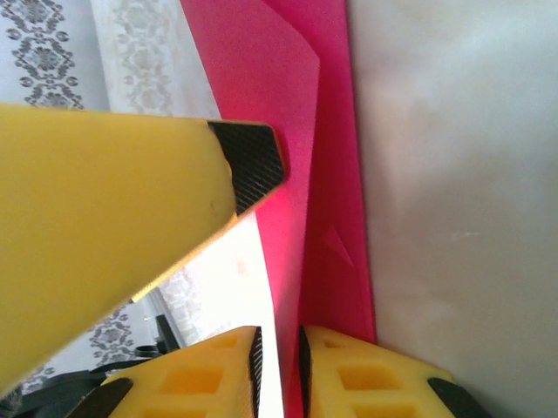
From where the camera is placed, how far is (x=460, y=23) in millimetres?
51

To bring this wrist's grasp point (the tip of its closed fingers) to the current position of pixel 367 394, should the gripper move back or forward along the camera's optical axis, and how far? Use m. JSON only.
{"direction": "back", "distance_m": 0.034}

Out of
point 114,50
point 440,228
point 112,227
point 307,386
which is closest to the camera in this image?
point 112,227

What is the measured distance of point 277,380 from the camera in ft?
0.472

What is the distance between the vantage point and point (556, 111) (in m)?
0.043

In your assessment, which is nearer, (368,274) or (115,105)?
(368,274)

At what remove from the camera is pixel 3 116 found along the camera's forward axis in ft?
0.114

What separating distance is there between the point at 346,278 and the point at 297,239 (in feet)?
0.054

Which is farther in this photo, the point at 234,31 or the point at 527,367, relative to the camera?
the point at 234,31

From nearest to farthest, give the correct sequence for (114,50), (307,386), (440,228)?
(440,228)
(307,386)
(114,50)

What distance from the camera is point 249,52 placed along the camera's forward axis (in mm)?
91

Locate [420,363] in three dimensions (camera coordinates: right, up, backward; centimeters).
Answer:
(2.8, -3.0, -6.8)

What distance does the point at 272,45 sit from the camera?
0.270 feet

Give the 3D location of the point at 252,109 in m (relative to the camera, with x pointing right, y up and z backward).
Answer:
(-0.007, 0.029, -0.095)

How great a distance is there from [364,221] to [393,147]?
18mm

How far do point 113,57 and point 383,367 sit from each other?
0.418 m

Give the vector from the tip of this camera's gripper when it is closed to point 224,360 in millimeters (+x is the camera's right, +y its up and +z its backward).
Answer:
(-12, 5, 23)

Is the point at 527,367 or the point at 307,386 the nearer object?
the point at 527,367

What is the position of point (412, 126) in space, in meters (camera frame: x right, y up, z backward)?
(0.024, 0.016, -0.062)

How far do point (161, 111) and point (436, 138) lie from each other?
208 millimetres

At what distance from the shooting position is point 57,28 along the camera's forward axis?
46.9 centimetres

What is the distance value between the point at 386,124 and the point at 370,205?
1.8 cm

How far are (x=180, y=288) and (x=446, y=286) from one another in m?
0.269

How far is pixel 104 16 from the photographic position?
0.380 m

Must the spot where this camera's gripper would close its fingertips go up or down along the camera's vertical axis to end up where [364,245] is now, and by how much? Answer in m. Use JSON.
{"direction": "up", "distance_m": 0.028}

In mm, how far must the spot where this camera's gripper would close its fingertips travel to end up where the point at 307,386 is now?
15

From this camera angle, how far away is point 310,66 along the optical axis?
74mm
